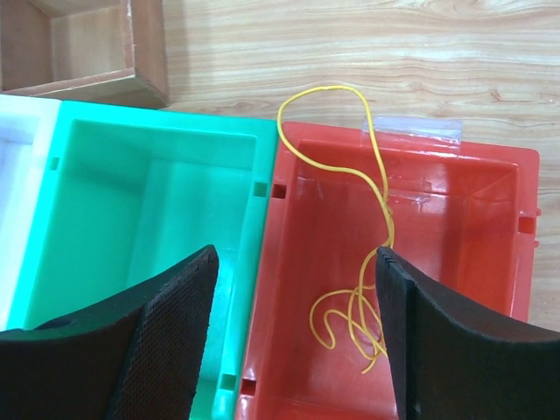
In the real scene, the red bin at x=526, y=262 and the spot at x=358, y=243 are separated by 10.5 centimeters, point to point.
Straight-line distance, the spot at x=157, y=52 to the spot at x=293, y=94: 10.2 centimeters.
The photo places the spot at x=94, y=24 at a depth of 30.1 centimeters.
